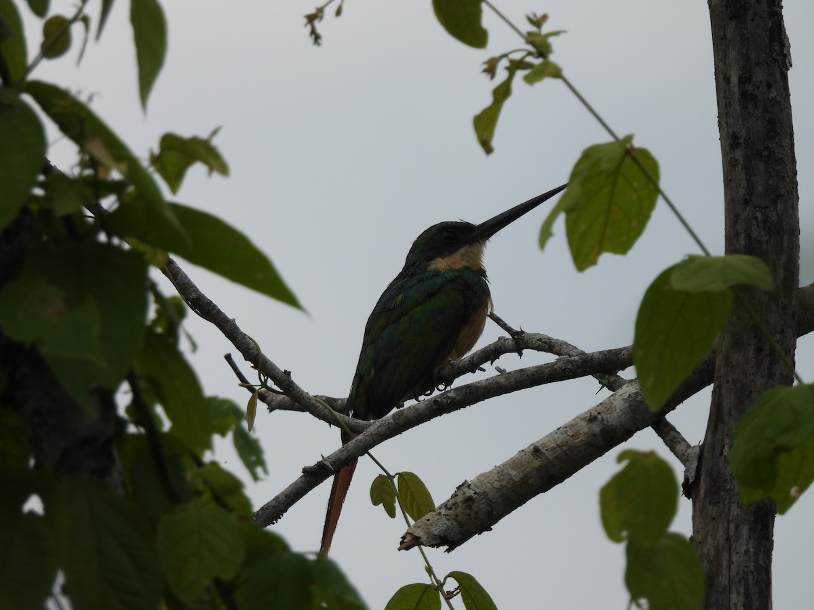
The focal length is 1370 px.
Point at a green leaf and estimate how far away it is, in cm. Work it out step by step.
Pixel: (207, 248)
Edges: (118, 209), (300, 305)
Span in pixels = √((300 - 118)² + (305 - 209)²) = 206 px
True span ≈ 8.8 cm
Distance from the camera = focal length × true span / span in pixels = 1370 × 8.8 / 206 = 58.5 cm
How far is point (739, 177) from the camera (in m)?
0.792
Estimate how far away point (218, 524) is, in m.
0.586
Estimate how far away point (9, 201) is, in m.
0.570
